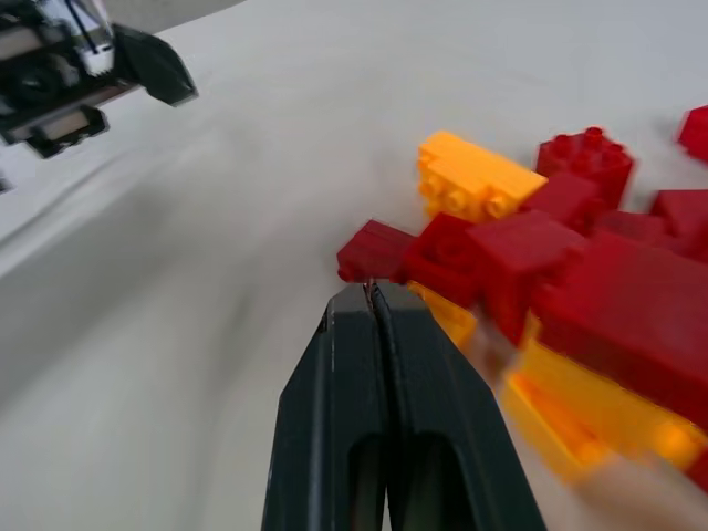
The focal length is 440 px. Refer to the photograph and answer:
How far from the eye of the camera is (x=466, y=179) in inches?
7.45

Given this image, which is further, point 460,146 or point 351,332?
point 460,146

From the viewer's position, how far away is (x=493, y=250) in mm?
144

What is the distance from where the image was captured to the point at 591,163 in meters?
0.190

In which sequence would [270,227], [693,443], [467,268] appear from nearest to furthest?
[693,443]
[467,268]
[270,227]

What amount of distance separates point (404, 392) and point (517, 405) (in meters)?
0.086

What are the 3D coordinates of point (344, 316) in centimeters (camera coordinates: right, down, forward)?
(-0.1, 0.9, 7.5)

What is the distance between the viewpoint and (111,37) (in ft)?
0.638

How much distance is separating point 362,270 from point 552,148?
0.107m

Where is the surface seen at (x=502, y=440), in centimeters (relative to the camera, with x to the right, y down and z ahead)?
(2.1, 2.4, 5.9)

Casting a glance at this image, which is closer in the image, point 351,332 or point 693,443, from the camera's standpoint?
point 351,332

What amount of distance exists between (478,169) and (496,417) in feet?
0.494

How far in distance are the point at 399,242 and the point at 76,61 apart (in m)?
0.164

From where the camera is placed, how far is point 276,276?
0.206m

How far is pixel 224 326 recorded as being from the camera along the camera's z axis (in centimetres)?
19.0

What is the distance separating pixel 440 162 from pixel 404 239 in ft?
0.142

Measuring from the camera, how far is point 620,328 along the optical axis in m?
0.094

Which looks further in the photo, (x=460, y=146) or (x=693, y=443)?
(x=460, y=146)

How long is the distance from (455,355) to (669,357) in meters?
0.054

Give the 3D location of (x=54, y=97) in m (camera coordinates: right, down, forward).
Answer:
(-0.129, -0.074, 0.190)

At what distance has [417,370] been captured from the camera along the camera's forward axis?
64 millimetres

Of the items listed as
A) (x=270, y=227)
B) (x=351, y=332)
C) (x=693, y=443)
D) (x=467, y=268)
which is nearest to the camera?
(x=351, y=332)

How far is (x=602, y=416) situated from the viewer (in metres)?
0.108
